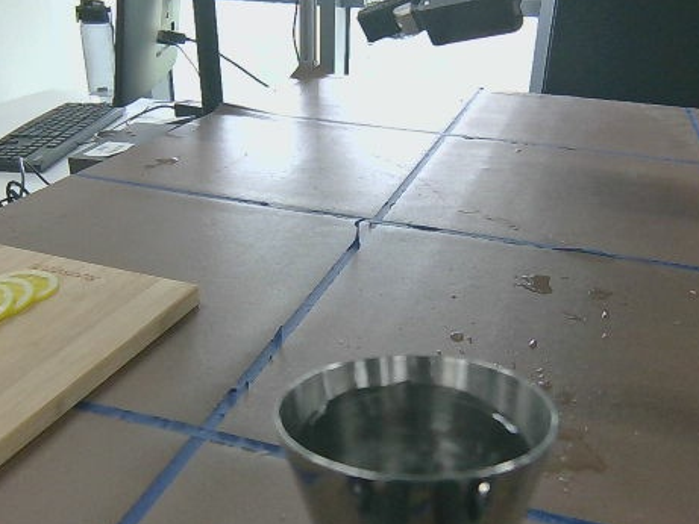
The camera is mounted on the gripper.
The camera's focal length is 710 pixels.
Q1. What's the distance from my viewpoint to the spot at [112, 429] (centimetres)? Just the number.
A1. 45.1

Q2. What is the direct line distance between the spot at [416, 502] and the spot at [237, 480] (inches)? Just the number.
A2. 12.8

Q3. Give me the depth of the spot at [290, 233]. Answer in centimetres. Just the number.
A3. 75.2

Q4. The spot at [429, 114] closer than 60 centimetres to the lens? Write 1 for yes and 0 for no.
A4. 0

